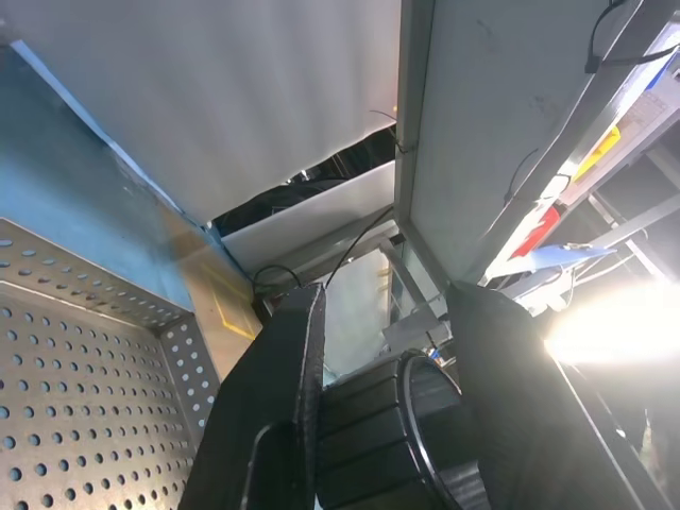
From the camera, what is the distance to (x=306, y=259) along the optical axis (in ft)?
3.486

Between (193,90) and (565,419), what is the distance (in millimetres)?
564

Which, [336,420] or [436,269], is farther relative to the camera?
[436,269]

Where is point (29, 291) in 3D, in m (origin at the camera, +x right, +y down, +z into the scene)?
(-0.189, 0.020, 0.248)

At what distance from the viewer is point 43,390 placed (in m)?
0.223

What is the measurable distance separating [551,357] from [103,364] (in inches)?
11.78

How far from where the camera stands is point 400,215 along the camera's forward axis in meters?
1.030

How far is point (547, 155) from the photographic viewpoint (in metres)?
0.424

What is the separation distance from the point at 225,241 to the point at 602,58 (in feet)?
2.505

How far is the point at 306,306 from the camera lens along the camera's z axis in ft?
0.278

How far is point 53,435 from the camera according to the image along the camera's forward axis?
21.7 cm

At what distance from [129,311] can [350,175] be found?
2.359 ft

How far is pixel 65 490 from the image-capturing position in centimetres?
20.6

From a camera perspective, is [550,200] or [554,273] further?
[554,273]

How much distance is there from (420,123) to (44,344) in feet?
2.195

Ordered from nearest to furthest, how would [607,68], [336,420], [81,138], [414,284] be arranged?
[336,420] < [607,68] < [81,138] < [414,284]

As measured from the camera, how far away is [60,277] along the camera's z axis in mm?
254

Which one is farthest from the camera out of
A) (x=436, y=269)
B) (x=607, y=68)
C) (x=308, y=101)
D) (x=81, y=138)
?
(x=436, y=269)

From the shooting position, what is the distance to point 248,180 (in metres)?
0.736

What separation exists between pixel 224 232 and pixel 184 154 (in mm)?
339

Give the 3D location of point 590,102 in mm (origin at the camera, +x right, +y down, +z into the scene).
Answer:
(215, -135, 352)

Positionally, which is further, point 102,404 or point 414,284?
point 414,284

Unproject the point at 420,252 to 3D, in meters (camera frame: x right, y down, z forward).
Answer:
(0.198, -0.016, 1.027)
